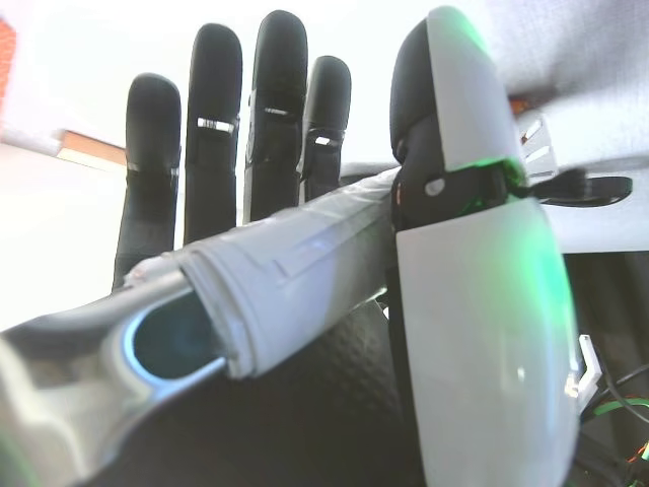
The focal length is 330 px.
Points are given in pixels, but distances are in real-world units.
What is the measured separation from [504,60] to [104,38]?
187mm

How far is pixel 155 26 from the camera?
0.457 feet

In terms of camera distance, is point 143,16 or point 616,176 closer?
point 143,16

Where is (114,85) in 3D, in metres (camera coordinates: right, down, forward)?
(-0.125, -0.103, 0.182)

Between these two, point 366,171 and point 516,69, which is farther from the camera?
point 366,171

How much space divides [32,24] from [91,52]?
0.081 ft

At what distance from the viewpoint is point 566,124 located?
7.11 inches

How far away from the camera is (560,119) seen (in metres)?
0.177

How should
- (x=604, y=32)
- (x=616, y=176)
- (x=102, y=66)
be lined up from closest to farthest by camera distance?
(x=604, y=32), (x=102, y=66), (x=616, y=176)

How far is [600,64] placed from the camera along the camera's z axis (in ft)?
0.442

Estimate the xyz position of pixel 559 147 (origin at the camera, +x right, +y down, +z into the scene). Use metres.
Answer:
(0.154, -0.075, 0.205)

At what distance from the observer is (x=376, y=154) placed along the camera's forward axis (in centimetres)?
24.5

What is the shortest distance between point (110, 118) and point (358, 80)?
17.6 centimetres

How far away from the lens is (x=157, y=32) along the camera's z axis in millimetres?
143

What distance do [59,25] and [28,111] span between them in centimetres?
11.0

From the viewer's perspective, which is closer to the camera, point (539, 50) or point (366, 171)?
point (539, 50)

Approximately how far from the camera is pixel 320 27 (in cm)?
13.3

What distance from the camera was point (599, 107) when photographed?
16.3 centimetres

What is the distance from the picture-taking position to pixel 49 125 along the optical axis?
0.750 feet

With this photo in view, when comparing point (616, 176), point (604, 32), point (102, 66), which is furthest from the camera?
point (616, 176)

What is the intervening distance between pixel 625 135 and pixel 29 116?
1.297 ft

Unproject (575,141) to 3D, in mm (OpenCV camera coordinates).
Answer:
(159, -76, 197)

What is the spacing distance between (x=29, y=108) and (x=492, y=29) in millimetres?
282
